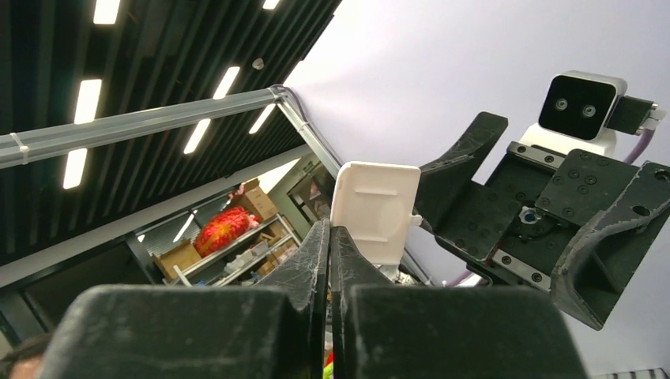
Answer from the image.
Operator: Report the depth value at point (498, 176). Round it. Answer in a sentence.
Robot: Seen from the camera, point (498, 176) lies at a depth of 26 cm.
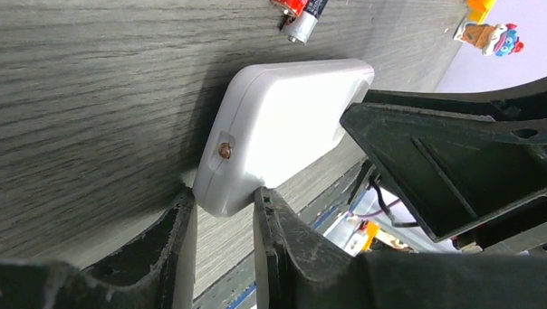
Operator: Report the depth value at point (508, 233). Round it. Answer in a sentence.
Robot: Seen from the camera, point (508, 233) lies at a depth of 20 cm.
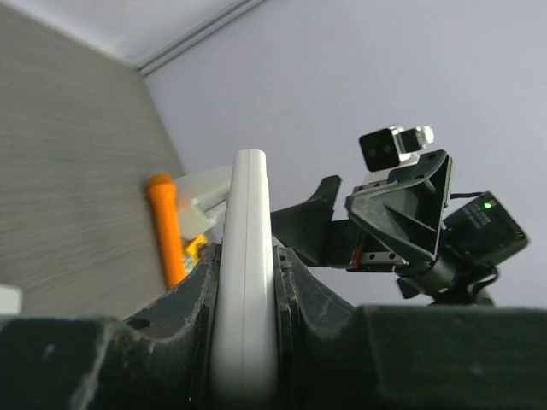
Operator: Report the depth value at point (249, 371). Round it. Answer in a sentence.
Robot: Seen from the camera, point (249, 371) lies at a depth of 8 cm.
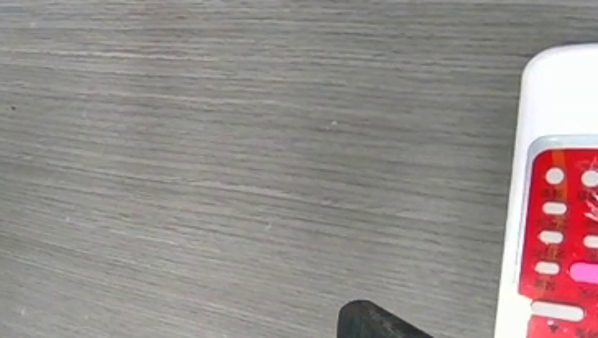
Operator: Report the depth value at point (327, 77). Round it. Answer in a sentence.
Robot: Seen from the camera, point (327, 77) lies at a depth of 28 cm.
